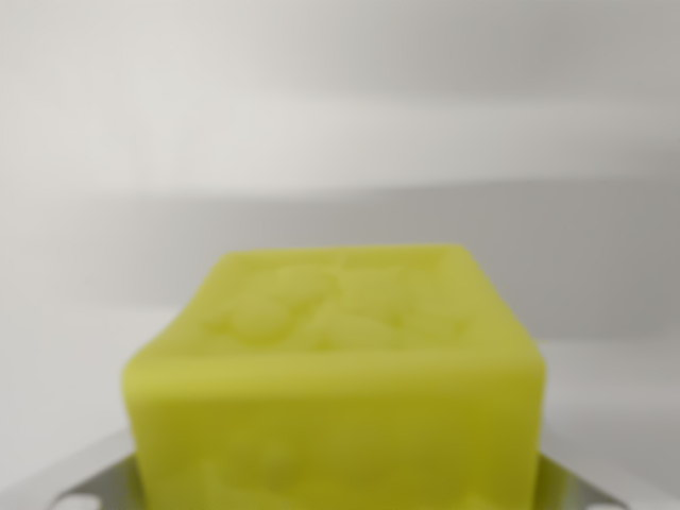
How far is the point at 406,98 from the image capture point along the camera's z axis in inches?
6.49

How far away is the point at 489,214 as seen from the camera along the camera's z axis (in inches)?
6.89

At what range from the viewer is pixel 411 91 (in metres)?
0.164

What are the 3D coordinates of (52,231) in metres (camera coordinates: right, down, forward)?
(-0.097, -0.008, 0.178)

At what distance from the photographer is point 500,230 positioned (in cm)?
17.6

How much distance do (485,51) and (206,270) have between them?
0.367 ft

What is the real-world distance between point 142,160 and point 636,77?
0.504ft

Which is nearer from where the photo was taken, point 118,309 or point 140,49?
point 140,49

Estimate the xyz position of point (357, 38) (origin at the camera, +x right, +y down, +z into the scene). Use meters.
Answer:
(0.003, -0.065, 0.160)

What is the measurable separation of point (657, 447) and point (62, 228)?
0.733ft

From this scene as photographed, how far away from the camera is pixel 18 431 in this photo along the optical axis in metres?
0.200

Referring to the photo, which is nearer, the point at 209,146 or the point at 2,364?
the point at 209,146

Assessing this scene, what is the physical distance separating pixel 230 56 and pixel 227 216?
0.049 m

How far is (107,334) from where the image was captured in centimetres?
18.8

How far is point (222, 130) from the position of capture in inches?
6.61

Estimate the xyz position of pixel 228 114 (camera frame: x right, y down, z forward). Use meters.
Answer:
(-0.037, -0.044, 0.167)

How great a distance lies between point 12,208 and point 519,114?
164 mm

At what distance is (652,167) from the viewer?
0.170m

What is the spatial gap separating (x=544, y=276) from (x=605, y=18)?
0.080 m

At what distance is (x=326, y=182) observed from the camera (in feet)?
0.566

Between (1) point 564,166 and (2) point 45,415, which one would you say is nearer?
(1) point 564,166
